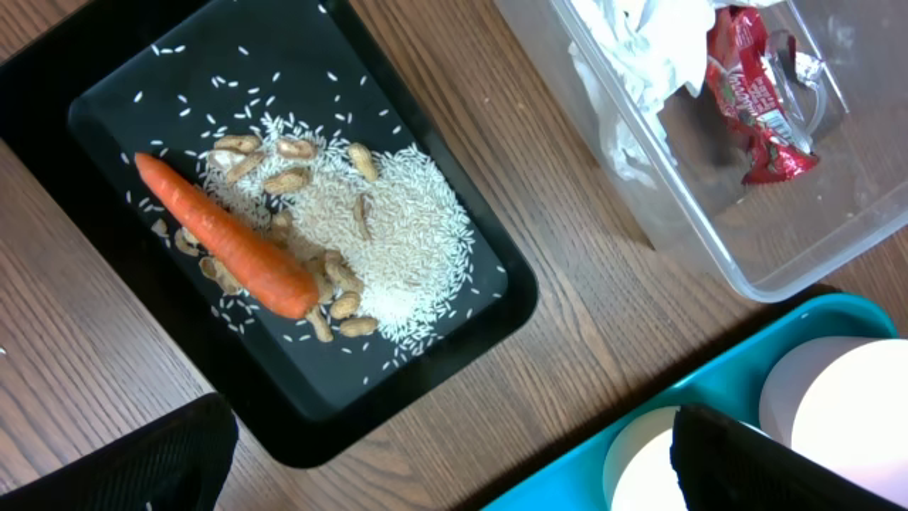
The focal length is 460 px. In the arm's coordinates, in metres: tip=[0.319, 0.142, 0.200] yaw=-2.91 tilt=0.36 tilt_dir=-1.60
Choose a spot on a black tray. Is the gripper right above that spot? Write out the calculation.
Black tray: pixel (304, 427)
Where the gripper would land: (424, 275)
Offset right in the picture ~ -0.079 m
Offset up in the picture ~ -0.101 m
Picture right, in the arm's axes = (cos(yaw), sin(yaw)) = (cos(-2.91), sin(-2.91)) = (-0.973, -0.230)
Picture up, in the arm's axes = (-sin(yaw), cos(yaw)) = (0.230, -0.973)
Move = offset right * picture right + offset up * picture up = -0.079 * (-0.973, -0.230) + (-0.101) * (0.230, -0.973) = (0.054, 0.116) m
New position = tip + move = (0.319, 0.142) + (0.054, 0.116) = (0.373, 0.258) m
Distance to move = sqrt(0.054**2 + 0.116**2) = 0.128 m
Lined up (within 0.02 m)? 0.128 >= 0.02, so no
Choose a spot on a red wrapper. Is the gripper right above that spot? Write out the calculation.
Red wrapper: pixel (739, 83)
Where the gripper would land: (424, 275)
Offset right in the picture ~ 0.174 m
Offset up in the picture ~ 0.114 m
Picture right, in the arm's axes = (cos(yaw), sin(yaw)) = (cos(-2.91), sin(-2.91)) = (-0.973, -0.230)
Picture up, in the arm's axes = (-sin(yaw), cos(yaw)) = (0.230, -0.973)
Move = offset right * picture right + offset up * picture up = 0.174 * (-0.973, -0.230) + 0.114 * (0.230, -0.973) = (-0.143, -0.151) m
New position = tip + move = (0.319, 0.142) + (-0.143, -0.151) = (0.176, -0.009) m
Distance to move = sqrt((-0.143)**2 + (-0.151)**2) = 0.208 m
Lined up (within 0.02 m)? 0.208 >= 0.02, so no
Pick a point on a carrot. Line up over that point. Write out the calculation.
Carrot: pixel (263, 267)
Where the gripper would land: (424, 275)
Offset right in the picture ~ -0.091 m
Offset up in the picture ~ 0.009 m
Picture right, in the arm's axes = (cos(yaw), sin(yaw)) = (cos(-2.91), sin(-2.91)) = (-0.973, -0.230)
Picture up, in the arm's axes = (-sin(yaw), cos(yaw)) = (0.230, -0.973)
Move = offset right * picture right + offset up * picture up = -0.091 * (-0.973, -0.230) + 0.009 * (0.230, -0.973) = (0.091, 0.012) m
New position = tip + move = (0.319, 0.142) + (0.091, 0.012) = (0.410, 0.154) m
Distance to move = sqrt(0.091**2 + 0.012**2) = 0.092 m
Lined up to begin with (within 0.02 m)? 0.092 >= 0.02, so no
